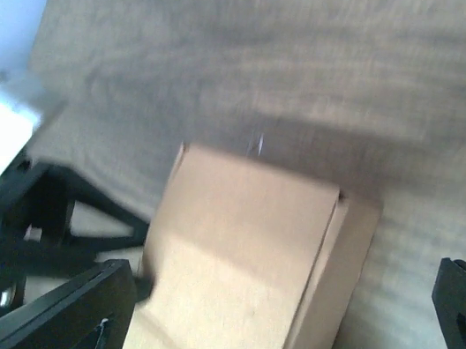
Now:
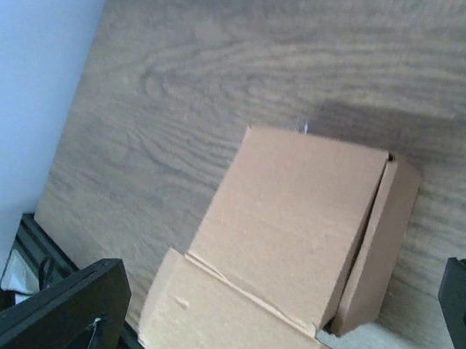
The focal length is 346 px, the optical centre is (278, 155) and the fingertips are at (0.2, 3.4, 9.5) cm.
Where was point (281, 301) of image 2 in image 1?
out of view
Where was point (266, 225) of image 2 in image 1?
[202, 275]
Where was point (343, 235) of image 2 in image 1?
[286, 294]
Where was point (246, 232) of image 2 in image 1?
[181, 284]
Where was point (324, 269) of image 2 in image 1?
[266, 334]
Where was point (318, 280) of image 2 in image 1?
out of view
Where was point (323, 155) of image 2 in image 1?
[265, 191]
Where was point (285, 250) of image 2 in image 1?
[223, 310]
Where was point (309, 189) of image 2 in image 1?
[249, 234]
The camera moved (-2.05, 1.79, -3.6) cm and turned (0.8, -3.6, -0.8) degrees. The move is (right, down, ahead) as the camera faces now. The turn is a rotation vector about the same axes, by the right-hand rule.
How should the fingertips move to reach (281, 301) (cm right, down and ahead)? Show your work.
In image 1: out of view, so can't triangulate
Depth ~ 18.1 cm
Right of the camera = (x - centre x) * depth / focal length = (281 - 278) * 18.1 / 346 = 0.2 cm
Down from the camera = (y - centre y) * depth / focal length = (301 - 155) * 18.1 / 346 = 7.6 cm
Offset = (right, down, depth) - fingertips = (0.2, 7.6, 18.1) - (0.2, 3.4, 9.5) = (0.0, 4.2, 8.6) cm
Between the fingers? no
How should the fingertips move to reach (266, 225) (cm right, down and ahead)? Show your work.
In image 1: (202, 275)
Lens distortion: small
Corrected for the turn = (202, 275) rotated by (-0.8, 3.6, 0.8) degrees = (223, 278)
Parallax in y = 278 - 225 = 53 px
Pixels from centre = 278 - 155 = 123 px
Depth = (focal length * move down - pixels from centre * move ahead) / parallax = (346 * 1.79 - 123 * (-3.6)) / 53 = (619.34 - (-442.8)) / 53 = 1062.14 / 53 = 20.0 cm
Right of the camera = (x - centre x) * depth / focal length = (266 - 278) * 20.0 / 346 = -0.7 cm
Down from the camera = (y - centre y) * depth / focal length = (225 - 155) * 20.0 / 346 = 4.0 cm
Offset = (right, down, depth) - fingertips = (-0.7, 4.0, 20.0) - (0.2, 3.4, 9.5) = (-0.9, 0.6, 10.5) cm
Between the fingers? no
